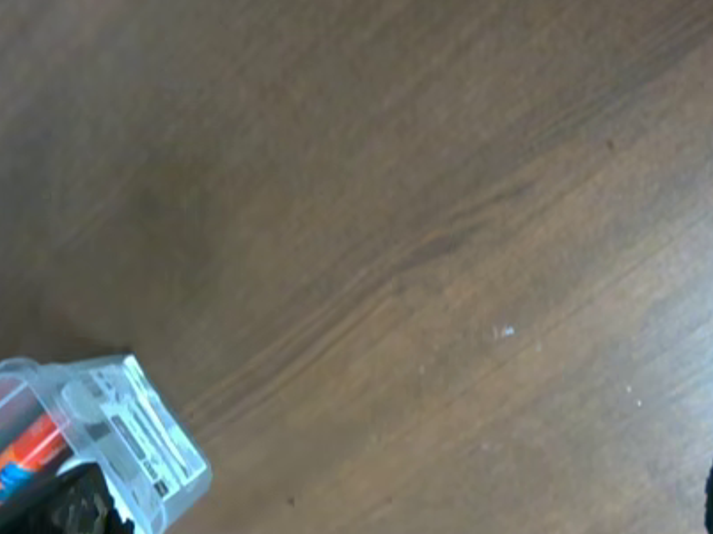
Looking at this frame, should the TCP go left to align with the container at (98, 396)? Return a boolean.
True

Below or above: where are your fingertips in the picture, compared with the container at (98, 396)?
Below

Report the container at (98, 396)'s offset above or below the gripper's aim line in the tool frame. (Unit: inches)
down: 5.2

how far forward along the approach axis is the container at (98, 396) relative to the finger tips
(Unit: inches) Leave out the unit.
8.4

